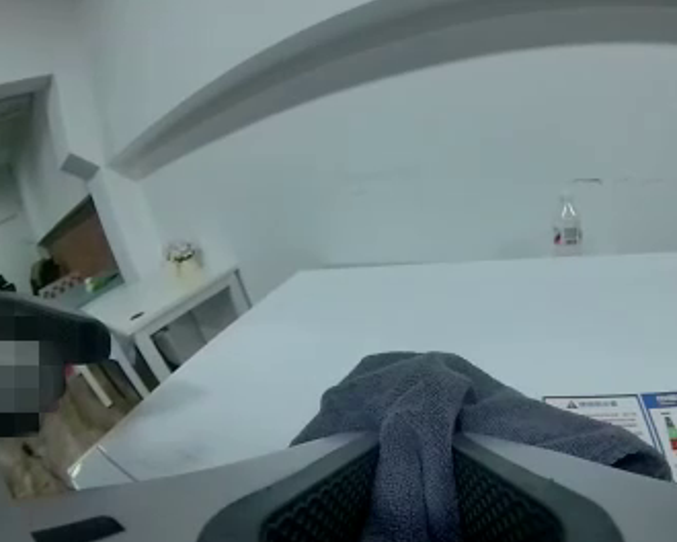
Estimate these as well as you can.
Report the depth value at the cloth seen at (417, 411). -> 0.094 m
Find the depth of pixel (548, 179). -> 0.662 m
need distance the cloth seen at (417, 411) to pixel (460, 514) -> 0.037 m
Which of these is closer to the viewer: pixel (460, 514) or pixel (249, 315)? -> Pixel (460, 514)
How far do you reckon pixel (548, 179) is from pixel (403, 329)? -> 0.726 m
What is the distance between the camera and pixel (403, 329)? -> 0.206 m
